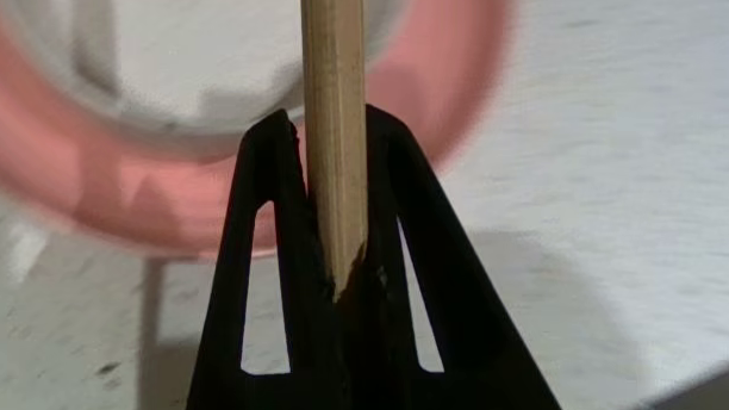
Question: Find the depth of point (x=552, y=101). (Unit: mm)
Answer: 288

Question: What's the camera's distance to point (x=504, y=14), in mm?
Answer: 253

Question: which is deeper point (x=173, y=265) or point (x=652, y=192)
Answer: point (x=652, y=192)

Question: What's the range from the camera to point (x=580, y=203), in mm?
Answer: 280

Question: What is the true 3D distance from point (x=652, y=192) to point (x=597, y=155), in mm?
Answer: 23

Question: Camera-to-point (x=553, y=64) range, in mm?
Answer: 291

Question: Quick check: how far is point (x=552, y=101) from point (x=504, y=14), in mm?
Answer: 47

